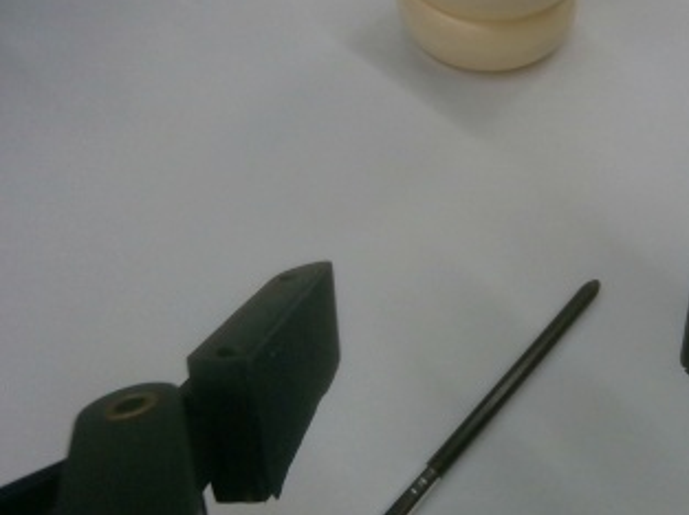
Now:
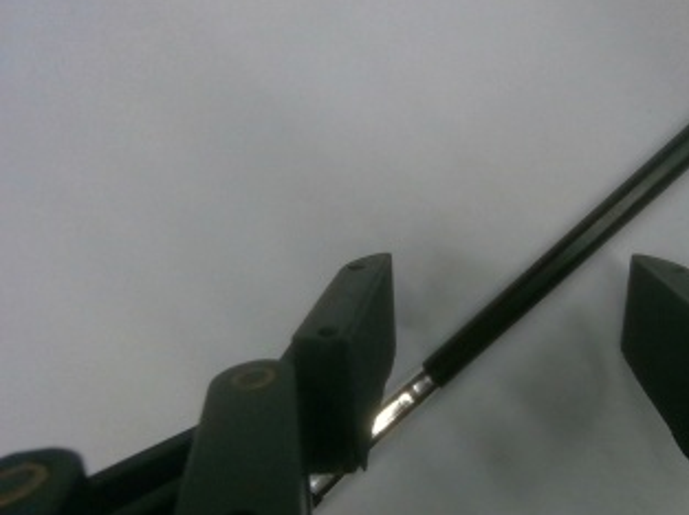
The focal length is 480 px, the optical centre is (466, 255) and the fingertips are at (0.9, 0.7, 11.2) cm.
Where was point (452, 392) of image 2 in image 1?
[455, 476]
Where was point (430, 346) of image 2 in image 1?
[437, 443]
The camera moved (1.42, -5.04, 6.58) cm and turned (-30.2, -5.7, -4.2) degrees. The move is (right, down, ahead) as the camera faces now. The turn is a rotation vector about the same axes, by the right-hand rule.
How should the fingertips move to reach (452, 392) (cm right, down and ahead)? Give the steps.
In image 1: (455, 476)
Lens distortion: small
Without the rotation = (455, 476) rotated by (30.2, 5.7, 4.2) degrees = (497, 210)
Disparity in y = 210 - 392 = -182 px
Pixels from centre = 210 - 255 = -45 px
Depth = (focal length * move down - pixels from centre * move ahead) / disparity = (480 * (-5.04) - (-45) * 6.58) / (-182) = (-2419.2 - (-296.1)) / (-182) = -2123.1 / (-182) = 11.7 cm
Right of the camera = (x - centre x) * depth / focal length = (452 - 466) * 11.7 / 480 = -0.3 cm
Down from the camera = (y - centre y) * depth / focal length = (392 - 255) * 11.7 / 480 = 3.3 cm
Offset = (right, down, depth) - fingertips = (-0.3, 3.3, 11.7) - (0.9, 0.7, 11.2) = (-1.2, 2.6, 0.5) cm
Between the fingers? no
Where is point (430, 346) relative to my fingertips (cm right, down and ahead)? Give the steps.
In image 1: (437, 443)
Lens distortion: small
Without the rotation = (437, 443) rotated by (30.2, 5.7, 4.2) degrees = (482, 180)
Disparity in y = 180 - 346 = -166 px
Pixels from centre = 180 - 255 = -75 px
Depth = (focal length * move down - pixels from centre * move ahead) / disparity = (480 * (-5.04) - (-75) * 6.58) / (-166) = (-2419.2 - (-493.5)) / (-166) = -1925.7 / (-166) = 11.6 cm
Right of the camera = (x - centre x) * depth / focal length = (430 - 466) * 11.6 / 480 = -0.9 cm
Down from the camera = (y - centre y) * depth / focal length = (346 - 255) * 11.6 / 480 = 2.2 cm
Offset = (right, down, depth) - fingertips = (-0.9, 2.2, 11.6) - (0.9, 0.7, 11.2) = (-1.8, 1.5, 0.4) cm
Between the fingers? maybe
